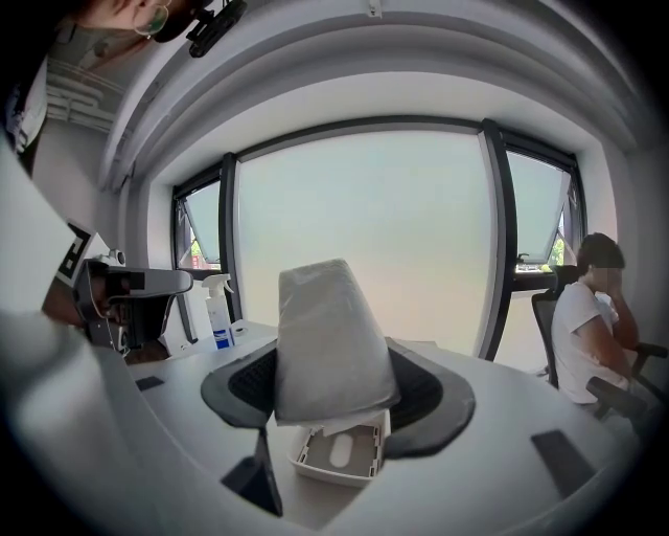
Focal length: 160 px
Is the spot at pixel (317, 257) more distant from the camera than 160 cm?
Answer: no
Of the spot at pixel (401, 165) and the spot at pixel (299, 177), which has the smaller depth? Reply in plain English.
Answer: The spot at pixel (401, 165) is closest.
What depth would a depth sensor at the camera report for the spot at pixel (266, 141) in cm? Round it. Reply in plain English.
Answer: Around 83 cm.
